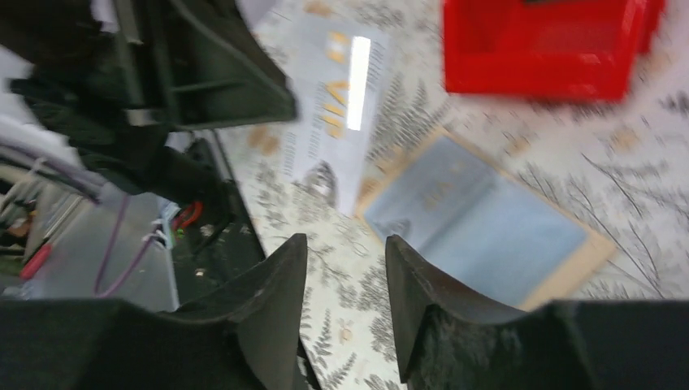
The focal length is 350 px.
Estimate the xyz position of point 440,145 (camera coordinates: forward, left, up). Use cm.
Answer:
(29.3, -7.8, 4.4)

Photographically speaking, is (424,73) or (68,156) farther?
(68,156)

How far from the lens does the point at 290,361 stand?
4.24 inches

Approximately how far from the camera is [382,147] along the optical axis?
0.332 metres

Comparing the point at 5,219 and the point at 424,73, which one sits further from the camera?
the point at 5,219

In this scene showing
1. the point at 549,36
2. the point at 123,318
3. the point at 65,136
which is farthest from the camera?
the point at 65,136

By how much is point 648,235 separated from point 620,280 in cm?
3.0

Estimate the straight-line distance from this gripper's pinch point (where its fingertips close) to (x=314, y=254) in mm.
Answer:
178

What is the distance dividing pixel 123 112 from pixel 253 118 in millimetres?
182

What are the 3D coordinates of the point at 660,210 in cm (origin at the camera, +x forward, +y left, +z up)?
(19.5, -17.6, -0.7)

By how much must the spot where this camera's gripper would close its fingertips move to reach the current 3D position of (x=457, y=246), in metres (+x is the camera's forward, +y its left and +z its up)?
(0.094, -0.077, -0.015)

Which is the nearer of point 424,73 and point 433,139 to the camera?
point 433,139

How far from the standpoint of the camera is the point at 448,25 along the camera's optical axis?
0.256m

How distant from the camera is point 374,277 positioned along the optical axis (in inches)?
10.97

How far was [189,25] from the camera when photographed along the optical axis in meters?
0.193

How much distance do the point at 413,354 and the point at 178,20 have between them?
0.676ft

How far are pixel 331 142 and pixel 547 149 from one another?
0.546ft

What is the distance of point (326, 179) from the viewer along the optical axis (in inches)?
6.89

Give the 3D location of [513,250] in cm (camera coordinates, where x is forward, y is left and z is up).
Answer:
(22.2, -10.5, -3.3)

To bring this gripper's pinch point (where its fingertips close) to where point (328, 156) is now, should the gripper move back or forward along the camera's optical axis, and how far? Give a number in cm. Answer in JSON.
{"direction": "forward", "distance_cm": 2.1}

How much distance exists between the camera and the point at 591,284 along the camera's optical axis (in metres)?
0.197

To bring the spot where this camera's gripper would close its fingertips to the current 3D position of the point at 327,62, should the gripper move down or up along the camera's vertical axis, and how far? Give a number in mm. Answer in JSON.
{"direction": "up", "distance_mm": 79}

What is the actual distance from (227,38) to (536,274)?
219mm

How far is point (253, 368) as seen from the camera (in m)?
0.067

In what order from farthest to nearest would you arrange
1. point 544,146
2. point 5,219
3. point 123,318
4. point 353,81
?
point 5,219
point 544,146
point 353,81
point 123,318

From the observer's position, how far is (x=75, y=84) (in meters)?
0.268

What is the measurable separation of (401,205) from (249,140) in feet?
0.882
